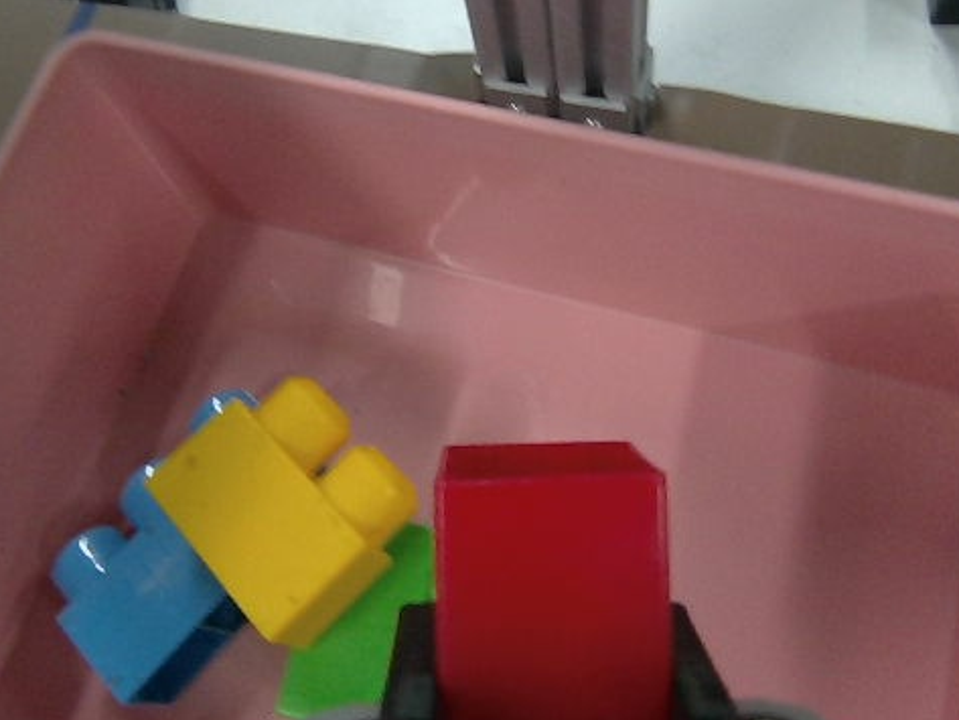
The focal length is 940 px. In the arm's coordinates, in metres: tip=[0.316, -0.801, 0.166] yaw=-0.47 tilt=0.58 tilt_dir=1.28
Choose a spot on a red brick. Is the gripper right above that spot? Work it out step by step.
Red brick: at (548, 593)
Spot straight below the gripper: (541, 660)
Offset right in the image ~ 0.005 m
Offset up in the image ~ 0.004 m
Image right, in the arm's axes = (cos(yaw), sin(yaw)) = (cos(-0.47), sin(-0.47)) = (0.892, -0.453)
Image up, in the arm's axes = (-sin(yaw), cos(yaw)) = (0.453, 0.892)
Move = offset right * image right + offset up * image up = 0.005 * (0.892, -0.453) + 0.004 * (0.453, 0.892) = (0.006, 0.001) m
Target = tip + move = (0.316, -0.801) + (0.006, 0.001) = (0.322, -0.800) m
Length of the move = sqrt(0.006**2 + 0.001**2) = 0.006 m
Lined up (within 0.02 m)? 0.006 < 0.02, so yes
